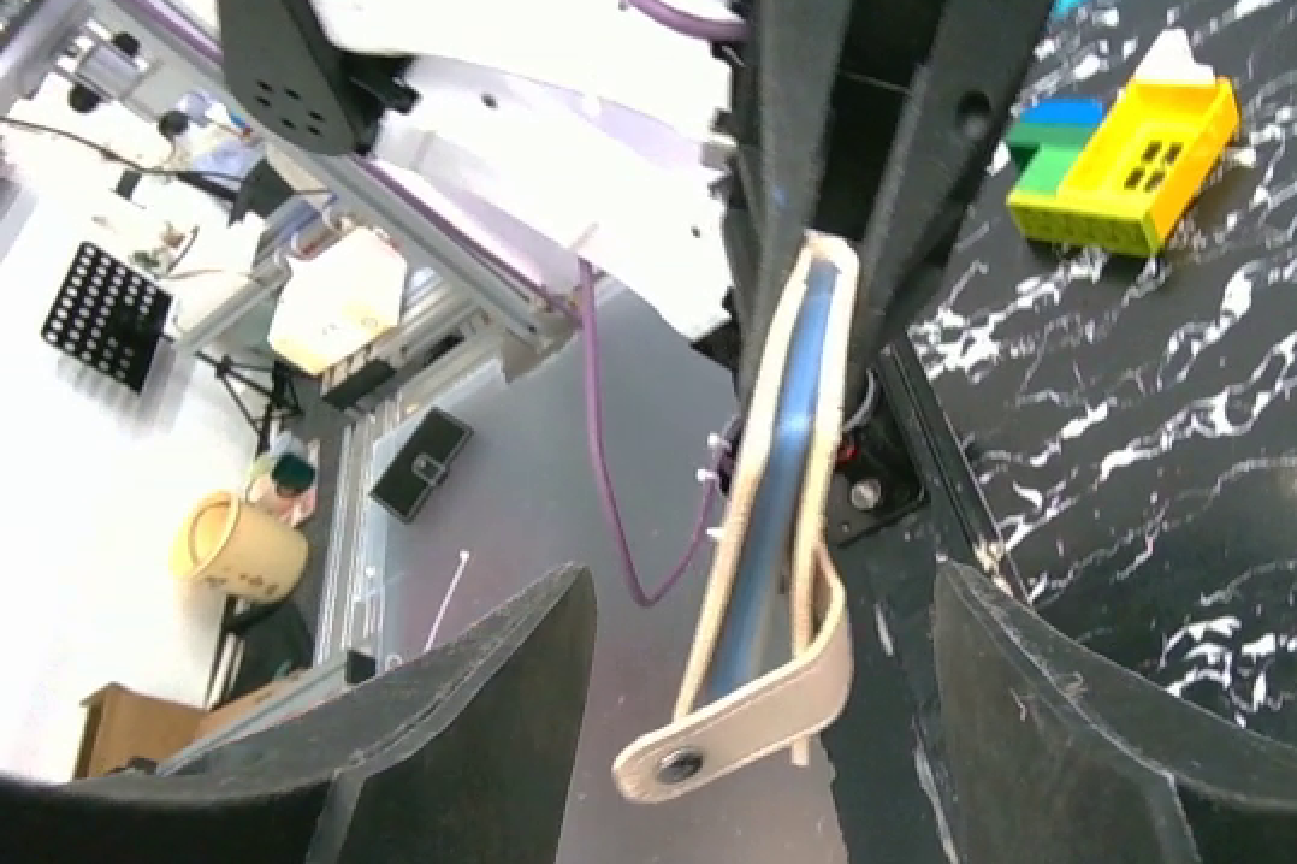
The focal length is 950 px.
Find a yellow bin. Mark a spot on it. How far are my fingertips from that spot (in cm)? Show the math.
Where the fingertips would meet: at (761, 585), depth ≈ 14.9 cm
Yellow bin: at (232, 547), depth ≈ 231.9 cm
Ahead = object depth - fingertip depth = 231.9 - 14.9 = 217.0 cm
Right of the fingertips ≈ -133.4 cm
Down from the fingertips ≈ 19.7 cm
Total distance = √(ahead² + right² + down²) = √(217.0² + (-133.4)² + 19.7²) = 255.5 cm
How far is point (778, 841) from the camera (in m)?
0.510
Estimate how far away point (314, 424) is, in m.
2.823
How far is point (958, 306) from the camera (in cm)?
62.7
